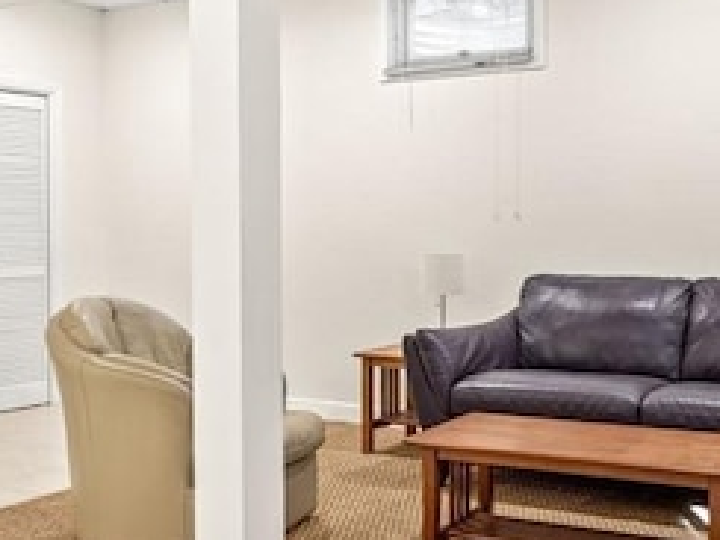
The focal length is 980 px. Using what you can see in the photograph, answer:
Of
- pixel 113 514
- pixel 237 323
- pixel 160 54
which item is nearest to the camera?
pixel 237 323

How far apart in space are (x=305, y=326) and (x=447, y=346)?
6.18ft

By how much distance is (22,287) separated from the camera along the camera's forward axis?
6833mm

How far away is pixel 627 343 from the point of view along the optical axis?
469 centimetres

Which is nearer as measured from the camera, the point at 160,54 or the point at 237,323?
the point at 237,323

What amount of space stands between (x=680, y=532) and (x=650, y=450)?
0.67m

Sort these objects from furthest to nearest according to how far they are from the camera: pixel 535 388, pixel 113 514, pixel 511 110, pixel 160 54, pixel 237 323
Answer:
1. pixel 160 54
2. pixel 511 110
3. pixel 535 388
4. pixel 113 514
5. pixel 237 323

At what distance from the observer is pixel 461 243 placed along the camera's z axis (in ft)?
18.6

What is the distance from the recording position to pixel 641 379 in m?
4.52

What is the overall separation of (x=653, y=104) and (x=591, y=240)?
796mm

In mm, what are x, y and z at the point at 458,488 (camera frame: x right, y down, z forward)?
(397, 850, 3784)

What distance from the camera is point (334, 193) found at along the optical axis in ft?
20.1

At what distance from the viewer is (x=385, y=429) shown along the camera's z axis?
568cm

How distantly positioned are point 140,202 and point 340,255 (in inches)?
69.6

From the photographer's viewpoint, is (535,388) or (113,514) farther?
(535,388)

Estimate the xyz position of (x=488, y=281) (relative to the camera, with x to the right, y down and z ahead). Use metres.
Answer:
(0.76, 0.07, 5.57)

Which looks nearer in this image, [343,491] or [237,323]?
[237,323]

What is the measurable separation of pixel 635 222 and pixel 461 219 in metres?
1.05

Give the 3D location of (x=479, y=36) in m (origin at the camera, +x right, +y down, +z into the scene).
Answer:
(0.71, -1.35, 5.60)

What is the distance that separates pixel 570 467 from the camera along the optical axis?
3142mm

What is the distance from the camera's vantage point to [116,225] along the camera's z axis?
23.9ft

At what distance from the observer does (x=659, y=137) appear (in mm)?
4961

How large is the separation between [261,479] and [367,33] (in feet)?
13.2
